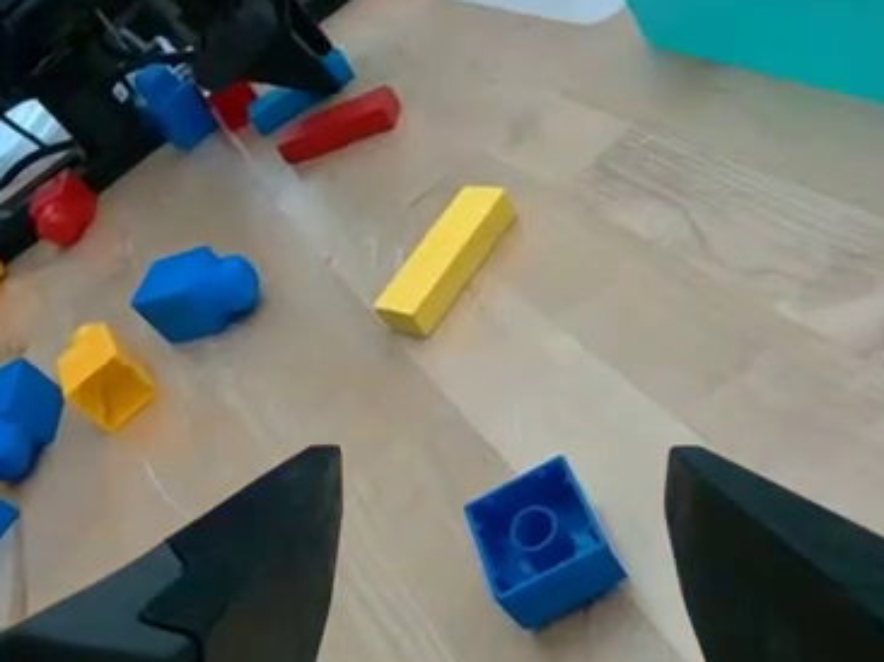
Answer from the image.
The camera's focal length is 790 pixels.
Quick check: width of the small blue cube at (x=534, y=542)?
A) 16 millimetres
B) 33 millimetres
B)
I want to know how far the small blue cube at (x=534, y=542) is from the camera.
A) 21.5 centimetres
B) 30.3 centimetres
A)
